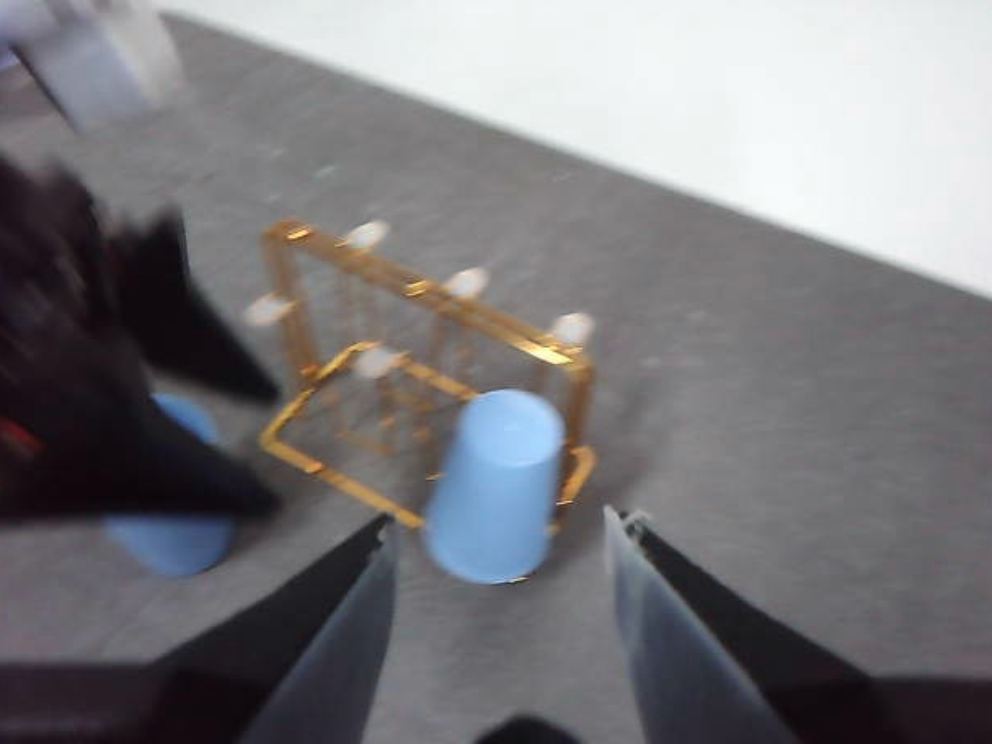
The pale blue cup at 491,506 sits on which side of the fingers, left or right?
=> Left, as far as I can tell.
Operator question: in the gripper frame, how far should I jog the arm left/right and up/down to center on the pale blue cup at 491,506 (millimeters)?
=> Move 14 mm to the left and 140 mm down.
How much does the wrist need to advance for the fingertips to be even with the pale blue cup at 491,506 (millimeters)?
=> That'd be 248 mm.
